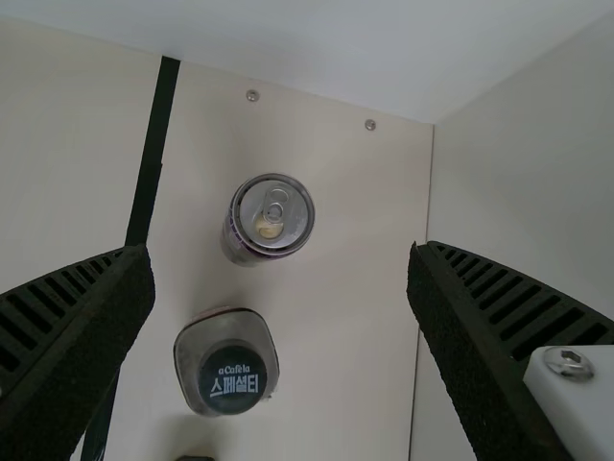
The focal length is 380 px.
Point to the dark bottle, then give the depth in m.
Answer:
(231, 365), 0.211 m

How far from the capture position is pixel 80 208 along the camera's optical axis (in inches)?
13.76

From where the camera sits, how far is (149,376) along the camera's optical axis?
0.34 meters

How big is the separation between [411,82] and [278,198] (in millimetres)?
232

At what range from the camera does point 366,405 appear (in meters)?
0.40

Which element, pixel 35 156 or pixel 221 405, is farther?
pixel 35 156

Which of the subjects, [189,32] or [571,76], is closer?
[571,76]

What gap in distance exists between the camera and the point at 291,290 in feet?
1.28

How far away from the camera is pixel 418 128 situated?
461 mm

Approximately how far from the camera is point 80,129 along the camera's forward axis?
1.178 ft

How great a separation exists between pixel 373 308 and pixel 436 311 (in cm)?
32.9

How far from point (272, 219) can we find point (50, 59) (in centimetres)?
30.1

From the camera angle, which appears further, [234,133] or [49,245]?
[234,133]

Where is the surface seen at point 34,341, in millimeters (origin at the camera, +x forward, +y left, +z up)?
(72, 53, -21)

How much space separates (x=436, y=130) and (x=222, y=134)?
0.844 ft

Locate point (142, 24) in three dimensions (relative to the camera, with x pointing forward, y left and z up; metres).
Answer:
(0.347, 0.153, 0.191)

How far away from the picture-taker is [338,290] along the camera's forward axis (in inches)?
15.95

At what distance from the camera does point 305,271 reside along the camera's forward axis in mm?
398

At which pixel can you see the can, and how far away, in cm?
(273,216), 24.3 cm
